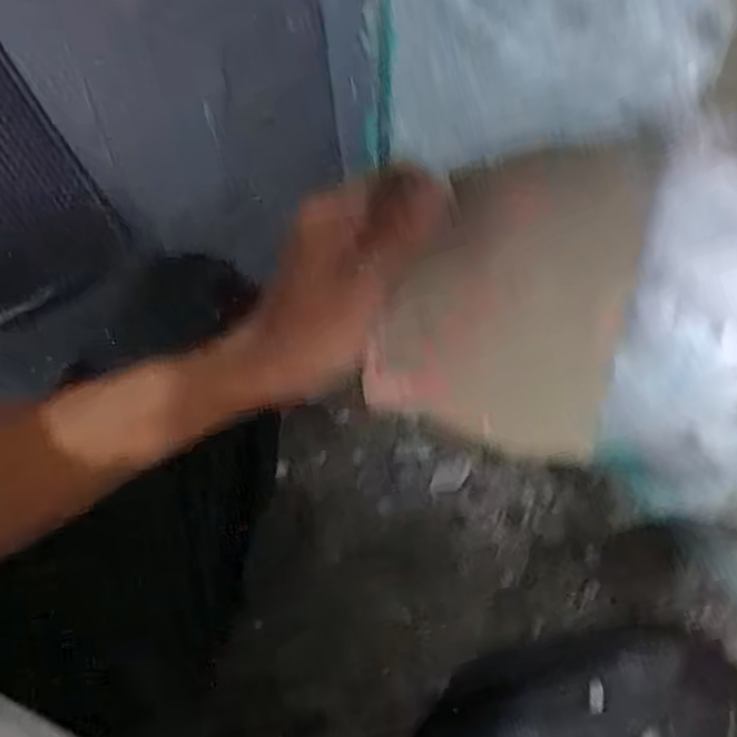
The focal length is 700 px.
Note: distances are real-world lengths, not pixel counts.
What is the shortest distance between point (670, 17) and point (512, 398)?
0.219 meters

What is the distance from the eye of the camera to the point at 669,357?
1.893ft

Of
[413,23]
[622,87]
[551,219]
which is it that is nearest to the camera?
[551,219]

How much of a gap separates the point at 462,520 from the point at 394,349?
0.497m

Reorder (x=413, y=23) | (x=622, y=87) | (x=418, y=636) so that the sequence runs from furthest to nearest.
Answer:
1. (x=418, y=636)
2. (x=413, y=23)
3. (x=622, y=87)

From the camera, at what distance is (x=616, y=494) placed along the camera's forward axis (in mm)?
807

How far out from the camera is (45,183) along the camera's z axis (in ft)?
1.704

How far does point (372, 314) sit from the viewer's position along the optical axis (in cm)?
35.7

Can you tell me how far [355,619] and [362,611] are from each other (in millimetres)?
11

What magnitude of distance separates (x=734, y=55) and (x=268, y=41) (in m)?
0.408

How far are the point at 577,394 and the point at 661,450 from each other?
358 mm

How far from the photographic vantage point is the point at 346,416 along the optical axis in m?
0.867

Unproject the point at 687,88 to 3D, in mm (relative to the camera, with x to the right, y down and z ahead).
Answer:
(178, -156, 390)

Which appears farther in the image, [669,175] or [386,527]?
[386,527]

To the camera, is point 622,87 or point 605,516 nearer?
point 622,87

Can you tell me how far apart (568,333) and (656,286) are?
20.6cm

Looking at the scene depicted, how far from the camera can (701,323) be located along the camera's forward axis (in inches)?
20.25

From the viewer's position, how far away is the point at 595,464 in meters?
0.818

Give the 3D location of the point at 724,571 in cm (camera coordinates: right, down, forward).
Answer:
(37.8, 21.6, 74.3)

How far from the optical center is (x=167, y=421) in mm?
382

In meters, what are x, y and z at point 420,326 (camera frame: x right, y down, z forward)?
(0.027, -0.022, 0.364)

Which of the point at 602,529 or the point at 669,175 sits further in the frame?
the point at 602,529

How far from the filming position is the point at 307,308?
1.155 ft
